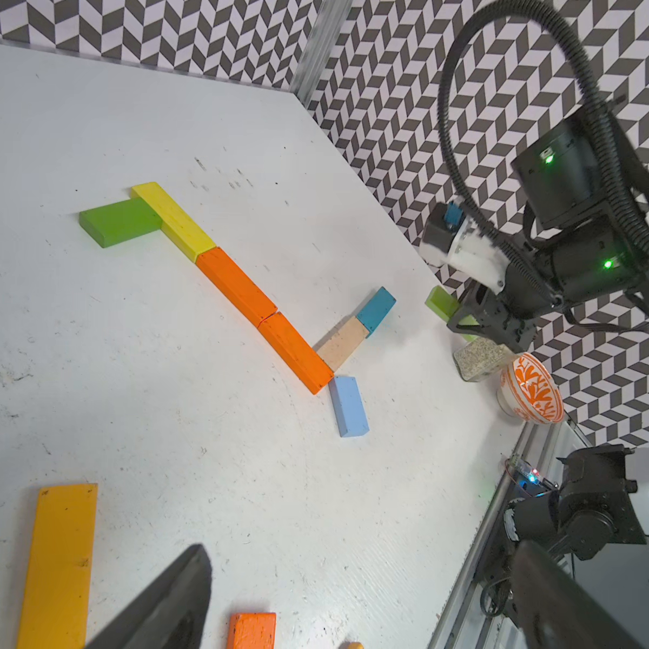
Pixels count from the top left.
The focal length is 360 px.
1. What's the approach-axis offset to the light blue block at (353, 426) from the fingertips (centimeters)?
Something like 23.9 cm.
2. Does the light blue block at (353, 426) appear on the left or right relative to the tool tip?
I'd say right.
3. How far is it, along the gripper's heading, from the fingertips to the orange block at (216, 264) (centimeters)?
Around 31.0 cm forward.
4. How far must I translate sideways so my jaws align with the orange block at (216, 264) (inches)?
I'd say 5.2 in left.
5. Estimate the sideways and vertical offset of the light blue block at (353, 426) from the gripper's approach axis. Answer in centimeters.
Move the gripper 1.2 cm right and 15.5 cm down.
